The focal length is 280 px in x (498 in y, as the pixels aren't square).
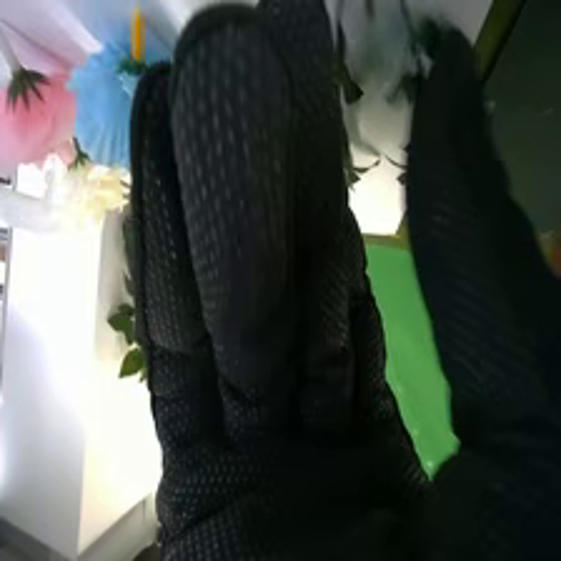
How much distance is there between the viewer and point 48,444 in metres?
2.65

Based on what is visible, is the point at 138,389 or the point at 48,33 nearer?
the point at 48,33

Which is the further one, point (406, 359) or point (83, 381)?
point (83, 381)

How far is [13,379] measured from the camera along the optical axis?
2.73 meters

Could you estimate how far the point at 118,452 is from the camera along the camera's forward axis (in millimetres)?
2969

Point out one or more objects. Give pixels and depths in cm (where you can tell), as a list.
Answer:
- yellow flower [98,191]
- pink flower [38,118]: 12.3 cm
- blue flower [111,101]

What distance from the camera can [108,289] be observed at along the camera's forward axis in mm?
2740

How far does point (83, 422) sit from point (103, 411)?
0.18 metres

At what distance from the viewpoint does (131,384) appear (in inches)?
120.41

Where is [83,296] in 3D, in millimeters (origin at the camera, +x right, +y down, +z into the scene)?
(-1887, 96, 2656)

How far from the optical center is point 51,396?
8.740ft

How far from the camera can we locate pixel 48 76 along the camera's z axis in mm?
126

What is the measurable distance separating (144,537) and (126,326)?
158.5 centimetres

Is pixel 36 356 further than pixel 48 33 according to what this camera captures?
Yes

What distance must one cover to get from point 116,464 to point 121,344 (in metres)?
0.73

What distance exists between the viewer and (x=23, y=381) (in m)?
2.71

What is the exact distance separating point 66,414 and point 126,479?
765 mm

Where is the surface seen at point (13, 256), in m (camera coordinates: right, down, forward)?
(-2.652, -0.123, 2.763)
